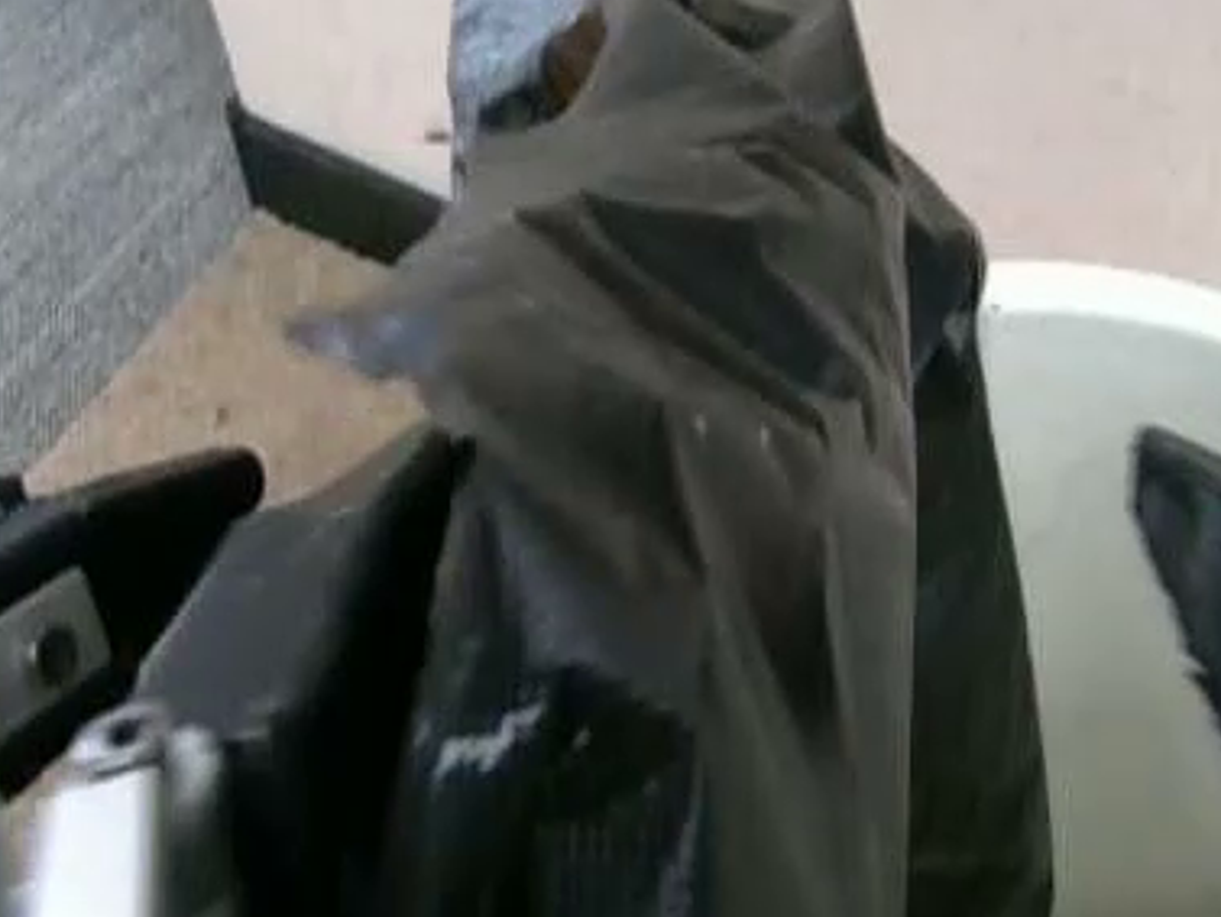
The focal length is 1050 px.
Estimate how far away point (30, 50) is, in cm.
79.2
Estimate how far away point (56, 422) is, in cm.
60.2
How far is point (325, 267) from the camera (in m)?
0.655
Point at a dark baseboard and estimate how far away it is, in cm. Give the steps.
Location: (312, 186)
Opposite edges: (300, 225), (336, 152)
Apparent size = √((336 − 300)² + (225 − 152)²) = 81 px
Physical size ≈ 5.3 cm
Distance from the camera = focal length × physical size / apparent size = 1050 × 5.3 / 81 = 68.7 cm
